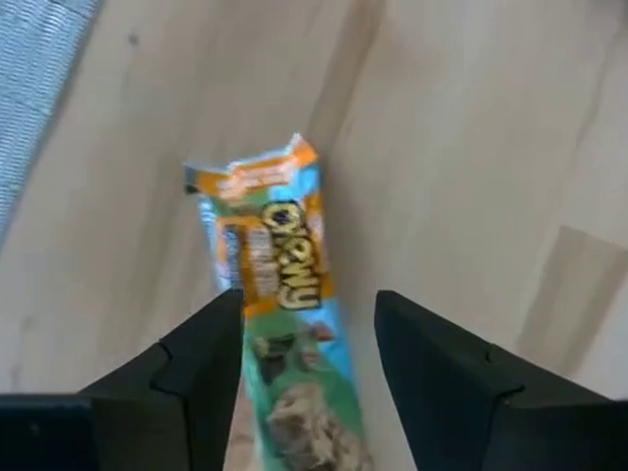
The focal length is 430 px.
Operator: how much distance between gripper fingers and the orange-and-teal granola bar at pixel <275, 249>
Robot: 2.2 centimetres
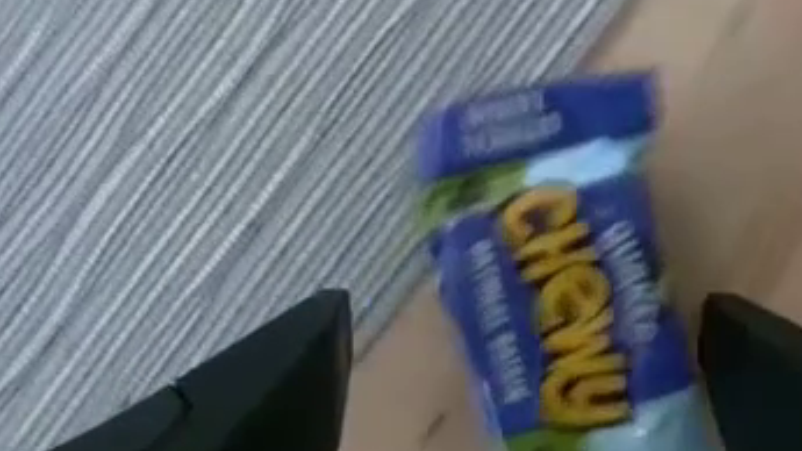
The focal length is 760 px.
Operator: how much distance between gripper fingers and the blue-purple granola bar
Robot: 1.4 centimetres
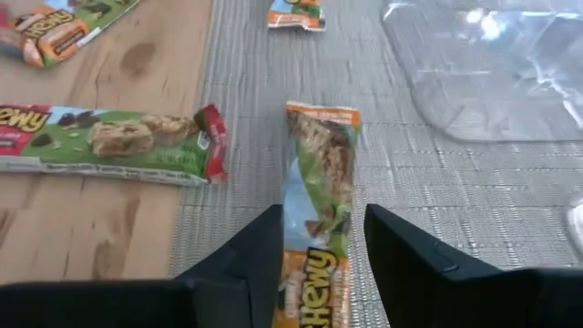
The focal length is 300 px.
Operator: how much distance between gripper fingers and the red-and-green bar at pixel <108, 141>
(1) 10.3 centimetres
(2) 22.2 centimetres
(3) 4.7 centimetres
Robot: (1)
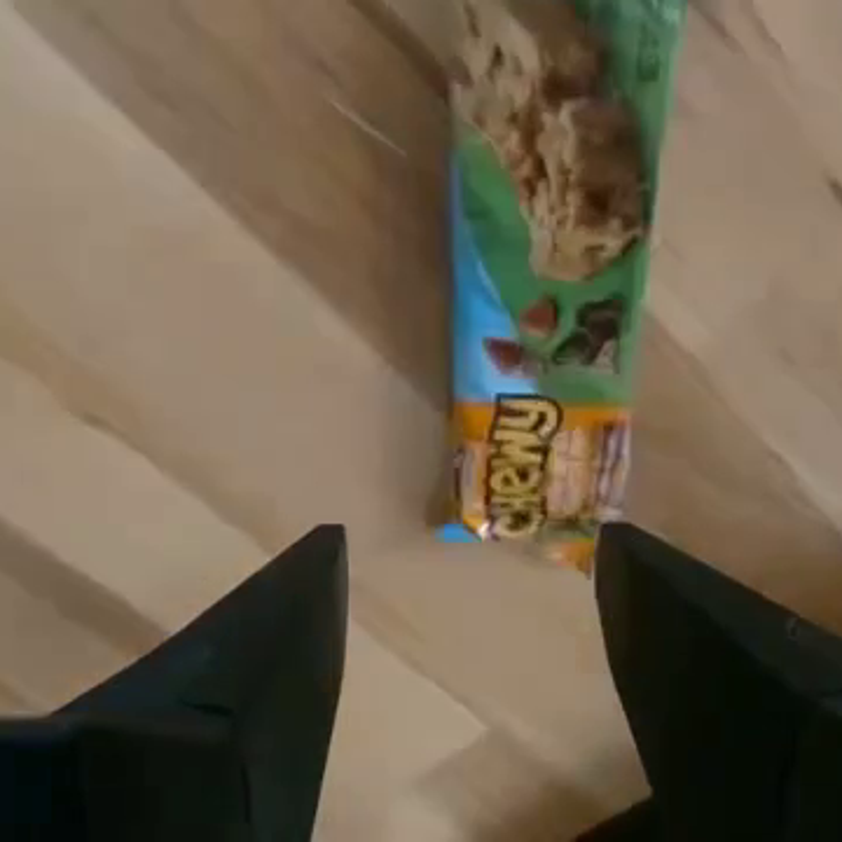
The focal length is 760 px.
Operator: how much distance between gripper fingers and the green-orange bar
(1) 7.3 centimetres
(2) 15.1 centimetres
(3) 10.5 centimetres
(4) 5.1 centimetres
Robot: (4)
